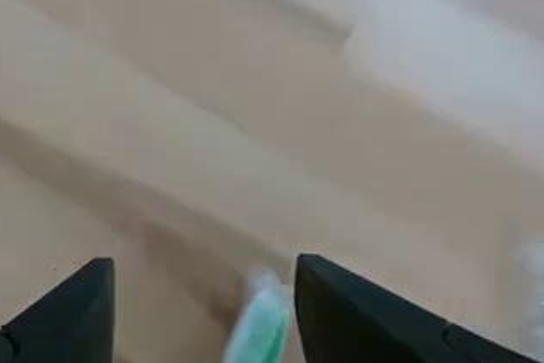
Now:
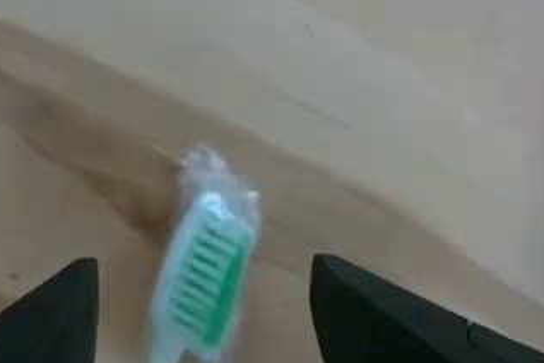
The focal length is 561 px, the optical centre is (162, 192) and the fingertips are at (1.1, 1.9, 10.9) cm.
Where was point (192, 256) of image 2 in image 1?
[250, 330]
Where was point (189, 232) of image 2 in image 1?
[249, 315]
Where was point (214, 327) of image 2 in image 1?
out of view
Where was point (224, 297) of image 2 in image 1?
[270, 358]
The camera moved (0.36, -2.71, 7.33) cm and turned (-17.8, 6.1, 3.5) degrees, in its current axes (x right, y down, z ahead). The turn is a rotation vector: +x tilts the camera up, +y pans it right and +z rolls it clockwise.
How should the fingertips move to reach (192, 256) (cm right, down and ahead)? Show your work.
Match in image 1: (250, 330)
Lens distortion: small
With the camera's turn undone = (250, 330) rotated by (17.8, -6.1, -3.5) degrees = (190, 149)
Parallax in y = 149 - 256 = -107 px
Pixels from centre = 149 - 192 = -43 px
Depth = (focal length * move down - pixels from centre * move ahead) / parallax = (561 * (-2.71) - (-43) * 7.33) / (-107) = (-1520.31 - (-315.19)) / (-107) = -1205.12 / (-107) = 11.3 cm
Right of the camera = (x - centre x) * depth / focal length = (192 - 162) * 11.3 / 561 = 0.6 cm
Down from the camera = (y - centre y) * depth / focal length = (256 - 192) * 11.3 / 561 = 1.3 cm
From the fingertips = (right, down, depth) - fingertips = (0.6, 1.3, 11.3) - (1.1, 1.9, 10.9) = (-0.5, -0.6, 0.4) cm
Between the fingers? yes
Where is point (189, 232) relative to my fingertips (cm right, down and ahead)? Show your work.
Match in image 1: (249, 315)
Lens distortion: small
With the camera's turn undone = (249, 315) rotated by (17.8, -6.1, -3.5) degrees = (189, 135)
Parallax in y = 135 - 232 = -97 px
Pixels from centre = 135 - 192 = -57 px
Depth = (focal length * move down - pixels from centre * move ahead) / parallax = (561 * (-2.71) - (-57) * 7.33) / (-97) = (-1520.31 - (-417.81)) / (-97) = -1102.5 / (-97) = 11.4 cm
Right of the camera = (x - centre x) * depth / focal length = (189 - 162) * 11.4 / 561 = 0.5 cm
Down from the camera = (y - centre y) * depth / focal length = (232 - 192) * 11.4 / 561 = 0.8 cm
From the fingertips = (right, down, depth) - fingertips = (0.5, 0.8, 11.4) - (1.1, 1.9, 10.9) = (-0.6, -1.1, 0.5) cm
Between the fingers? maybe
